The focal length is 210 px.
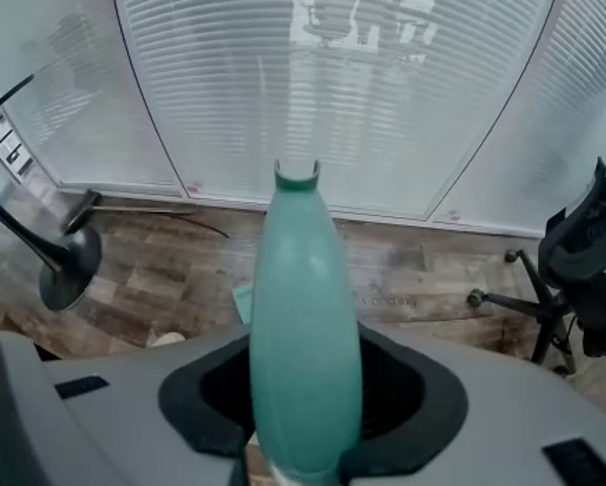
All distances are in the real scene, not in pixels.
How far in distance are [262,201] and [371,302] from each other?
1.882 feet

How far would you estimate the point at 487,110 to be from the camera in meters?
0.39

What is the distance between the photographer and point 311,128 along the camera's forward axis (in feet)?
1.79

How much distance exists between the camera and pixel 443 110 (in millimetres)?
429

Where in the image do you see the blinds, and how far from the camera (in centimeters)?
[346,33], 32.3 centimeters

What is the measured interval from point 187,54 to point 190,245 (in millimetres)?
662

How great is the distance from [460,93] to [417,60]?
0.15 m

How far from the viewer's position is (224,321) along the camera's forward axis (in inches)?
26.52

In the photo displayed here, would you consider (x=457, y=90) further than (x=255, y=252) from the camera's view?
No

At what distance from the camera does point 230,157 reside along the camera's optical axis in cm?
67.0

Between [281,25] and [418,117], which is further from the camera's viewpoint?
[418,117]

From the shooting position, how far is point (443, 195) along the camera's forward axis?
0.69 m

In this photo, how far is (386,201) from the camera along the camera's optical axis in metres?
0.77

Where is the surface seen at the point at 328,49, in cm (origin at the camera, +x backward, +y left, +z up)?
(-35.8, -5.3, 44.0)

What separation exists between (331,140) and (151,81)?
1.885 feet

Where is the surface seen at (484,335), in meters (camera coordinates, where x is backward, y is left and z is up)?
(-0.620, -0.691, -0.381)

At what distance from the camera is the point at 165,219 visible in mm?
851

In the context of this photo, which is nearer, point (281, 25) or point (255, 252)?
point (281, 25)
